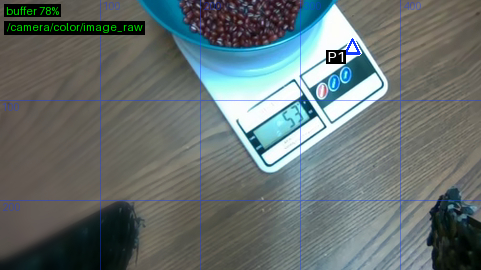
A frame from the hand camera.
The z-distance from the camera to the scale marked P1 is 30.5 centimetres.
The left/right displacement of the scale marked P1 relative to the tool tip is 6.4 centimetres to the right.
